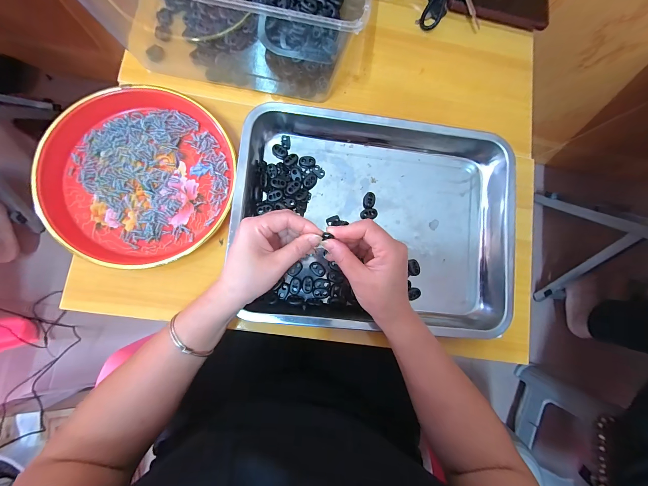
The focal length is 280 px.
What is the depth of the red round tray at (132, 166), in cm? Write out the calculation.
Endpoints: (30, 176), (235, 176)
Real size ≈ 25.3 cm
Size in pixels = 235 − 30 = 205 px
Depth = focal length × real size / size in pixels = 280 × 25.3 / 205 = 34.6 cm
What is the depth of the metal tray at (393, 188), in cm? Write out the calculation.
Endpoints: (230, 219), (514, 219)
Real size ≈ 37.2 cm
Size in pixels = 514 − 230 = 284 px
Depth = focal length × real size / size in pixels = 280 × 37.2 / 284 = 36.7 cm
